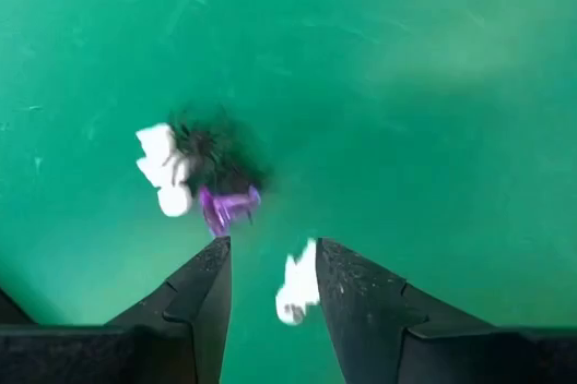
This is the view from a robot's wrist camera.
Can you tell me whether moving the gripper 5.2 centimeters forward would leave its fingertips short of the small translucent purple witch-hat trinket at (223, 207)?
No
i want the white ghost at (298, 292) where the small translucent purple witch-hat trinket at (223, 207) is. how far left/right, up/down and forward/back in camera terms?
3.3 centimeters to the left, 3.9 centimeters up, 1.7 centimeters back
